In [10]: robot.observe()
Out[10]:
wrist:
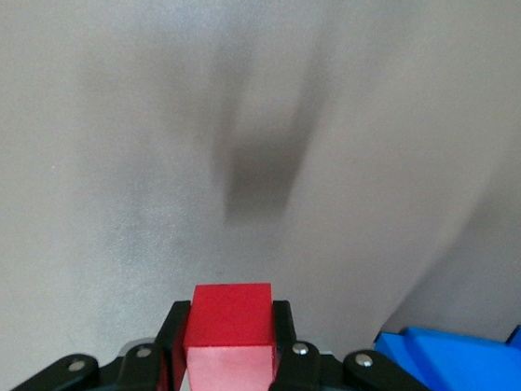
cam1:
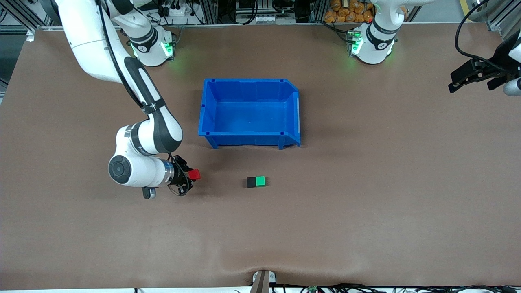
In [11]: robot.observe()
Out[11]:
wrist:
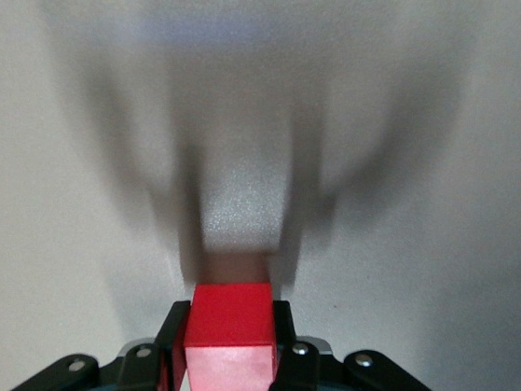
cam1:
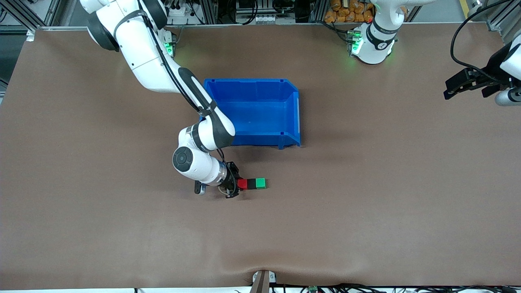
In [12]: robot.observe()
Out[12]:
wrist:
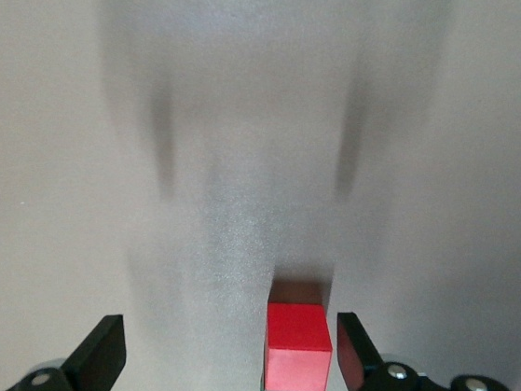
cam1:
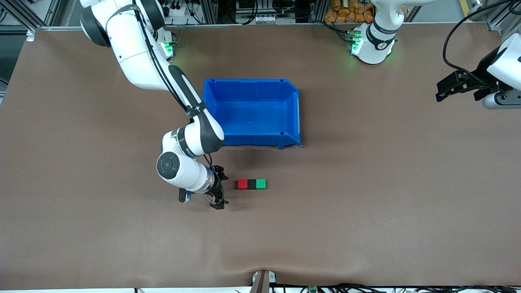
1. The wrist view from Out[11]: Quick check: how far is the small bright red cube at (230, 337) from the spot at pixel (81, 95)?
It's about 0.106 metres.
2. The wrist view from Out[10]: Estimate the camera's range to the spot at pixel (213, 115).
Close to 0.197 metres.
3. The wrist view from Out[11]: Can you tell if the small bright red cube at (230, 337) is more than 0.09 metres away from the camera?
Yes.
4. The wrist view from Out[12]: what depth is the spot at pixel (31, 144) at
Looks like 0.189 metres.
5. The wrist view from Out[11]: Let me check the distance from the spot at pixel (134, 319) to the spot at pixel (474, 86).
About 0.179 metres.
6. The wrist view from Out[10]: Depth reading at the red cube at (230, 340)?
It's roughly 0.139 metres from the lens.
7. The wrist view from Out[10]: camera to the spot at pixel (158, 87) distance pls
Roughly 0.188 metres from the viewpoint.
